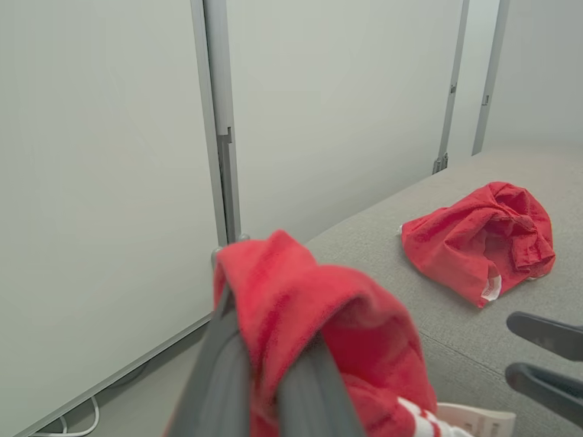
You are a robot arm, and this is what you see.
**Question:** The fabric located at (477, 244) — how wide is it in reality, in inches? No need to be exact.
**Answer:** 5 in

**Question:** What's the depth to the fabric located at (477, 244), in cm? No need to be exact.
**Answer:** 46 cm

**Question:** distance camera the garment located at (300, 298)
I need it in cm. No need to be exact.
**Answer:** 8 cm

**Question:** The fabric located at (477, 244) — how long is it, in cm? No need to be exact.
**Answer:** 18 cm

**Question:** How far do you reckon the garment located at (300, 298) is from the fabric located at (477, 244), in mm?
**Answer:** 458 mm

